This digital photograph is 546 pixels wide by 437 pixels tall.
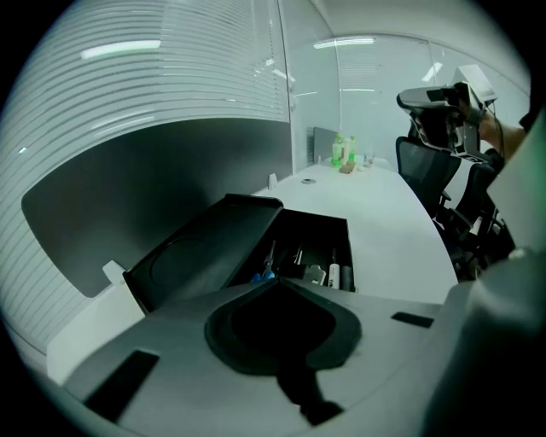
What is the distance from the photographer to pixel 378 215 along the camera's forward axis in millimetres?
305

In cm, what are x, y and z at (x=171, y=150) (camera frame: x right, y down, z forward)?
(-20.3, -12.8, 19.7)

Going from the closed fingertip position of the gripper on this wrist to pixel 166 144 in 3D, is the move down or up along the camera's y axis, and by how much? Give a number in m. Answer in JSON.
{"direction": "up", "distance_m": 0.190}

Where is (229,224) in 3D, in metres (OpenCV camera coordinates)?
(-0.072, 0.015, 0.196)

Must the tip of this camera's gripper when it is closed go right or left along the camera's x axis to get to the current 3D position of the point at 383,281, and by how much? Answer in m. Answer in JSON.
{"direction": "right", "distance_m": 0.167}

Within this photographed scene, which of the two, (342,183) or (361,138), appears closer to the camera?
(342,183)

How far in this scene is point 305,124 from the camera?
654 millimetres

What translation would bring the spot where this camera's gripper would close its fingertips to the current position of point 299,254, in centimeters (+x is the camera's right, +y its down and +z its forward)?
(3.5, 1.5, 10.6)

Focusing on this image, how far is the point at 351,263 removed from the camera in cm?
13.4

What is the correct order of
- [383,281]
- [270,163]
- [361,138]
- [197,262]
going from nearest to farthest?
[197,262], [383,281], [270,163], [361,138]

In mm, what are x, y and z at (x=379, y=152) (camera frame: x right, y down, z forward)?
(1223, -738, 1165)

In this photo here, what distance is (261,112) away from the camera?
38.7cm

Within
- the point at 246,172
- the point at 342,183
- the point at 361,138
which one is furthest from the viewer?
the point at 361,138

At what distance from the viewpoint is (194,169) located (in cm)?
25.1

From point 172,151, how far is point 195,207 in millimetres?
135

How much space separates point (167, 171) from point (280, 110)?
498 millimetres

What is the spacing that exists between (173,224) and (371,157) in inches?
44.46

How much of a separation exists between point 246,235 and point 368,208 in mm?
368

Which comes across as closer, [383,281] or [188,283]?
[188,283]

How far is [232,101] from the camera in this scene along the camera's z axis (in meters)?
0.29

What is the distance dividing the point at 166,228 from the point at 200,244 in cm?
15.0

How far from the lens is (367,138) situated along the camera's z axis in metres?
1.19

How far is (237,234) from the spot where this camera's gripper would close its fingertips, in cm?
9.4

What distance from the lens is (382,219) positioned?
0.29 meters

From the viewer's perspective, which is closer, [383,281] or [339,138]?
[383,281]

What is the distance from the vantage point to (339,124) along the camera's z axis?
1.29 metres

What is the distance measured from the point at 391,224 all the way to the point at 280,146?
18.22 inches
